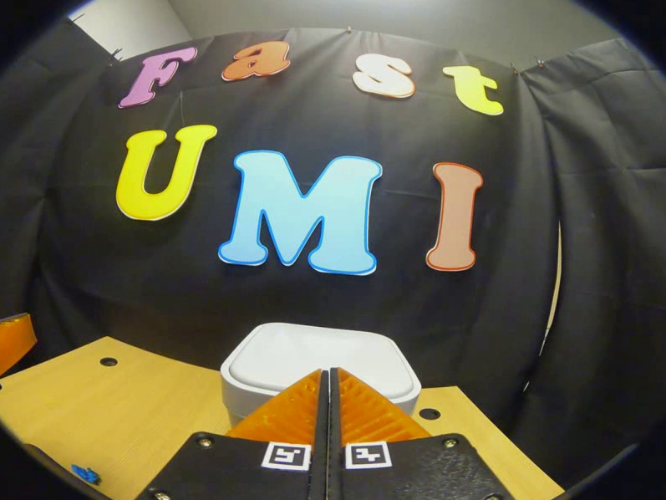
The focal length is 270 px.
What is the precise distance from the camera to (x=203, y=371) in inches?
22.27

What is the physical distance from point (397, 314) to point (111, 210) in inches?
32.78

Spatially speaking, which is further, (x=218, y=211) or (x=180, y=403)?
(x=218, y=211)

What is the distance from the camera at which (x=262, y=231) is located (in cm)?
55.7

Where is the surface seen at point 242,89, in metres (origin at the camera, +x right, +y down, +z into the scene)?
(-0.252, -0.516, 0.589)

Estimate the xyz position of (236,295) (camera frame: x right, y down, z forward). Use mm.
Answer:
(-221, 118, 574)

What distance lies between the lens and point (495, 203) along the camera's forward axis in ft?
1.986

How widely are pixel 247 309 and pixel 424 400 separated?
0.533 m

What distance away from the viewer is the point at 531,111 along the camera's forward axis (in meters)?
0.581

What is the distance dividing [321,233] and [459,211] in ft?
1.124

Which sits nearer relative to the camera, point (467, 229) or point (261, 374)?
point (261, 374)

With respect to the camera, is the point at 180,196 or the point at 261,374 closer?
the point at 261,374

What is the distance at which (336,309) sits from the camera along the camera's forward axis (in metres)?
0.584

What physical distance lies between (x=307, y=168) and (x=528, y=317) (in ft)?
2.436

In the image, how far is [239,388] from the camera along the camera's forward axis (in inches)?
7.53

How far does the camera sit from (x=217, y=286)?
571 mm

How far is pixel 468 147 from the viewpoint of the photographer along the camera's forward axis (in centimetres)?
59.7

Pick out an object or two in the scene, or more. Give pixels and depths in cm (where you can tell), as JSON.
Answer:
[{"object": "wooden table", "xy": [145, 415], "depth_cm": 30.9}, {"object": "white desktop bin", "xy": [278, 362]}]
